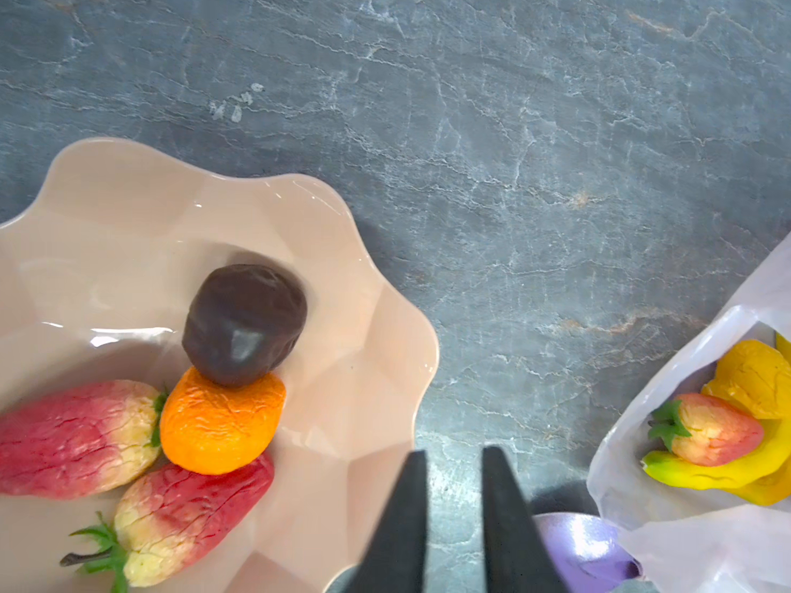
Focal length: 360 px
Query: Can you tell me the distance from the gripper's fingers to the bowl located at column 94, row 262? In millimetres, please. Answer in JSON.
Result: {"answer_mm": 210}
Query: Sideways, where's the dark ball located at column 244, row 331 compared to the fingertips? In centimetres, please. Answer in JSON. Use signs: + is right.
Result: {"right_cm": -9.9}
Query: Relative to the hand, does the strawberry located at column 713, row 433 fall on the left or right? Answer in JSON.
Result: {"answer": "right"}
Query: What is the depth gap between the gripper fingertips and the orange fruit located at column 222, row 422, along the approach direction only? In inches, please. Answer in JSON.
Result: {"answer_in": 2.7}
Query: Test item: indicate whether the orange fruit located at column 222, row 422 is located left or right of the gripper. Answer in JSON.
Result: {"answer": "left"}
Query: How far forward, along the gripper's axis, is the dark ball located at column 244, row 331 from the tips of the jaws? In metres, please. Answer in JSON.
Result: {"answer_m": 0.087}
